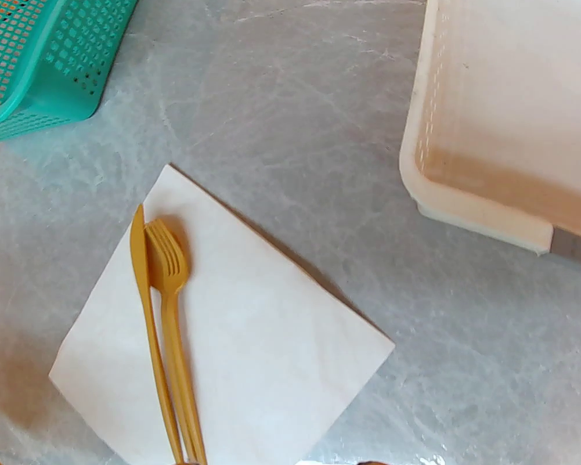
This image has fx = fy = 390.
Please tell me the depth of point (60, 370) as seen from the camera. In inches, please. 10.9 in.
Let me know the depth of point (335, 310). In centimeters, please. 22.1 cm.
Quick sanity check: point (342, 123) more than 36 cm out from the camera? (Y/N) N.
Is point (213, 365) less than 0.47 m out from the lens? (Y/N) Y.
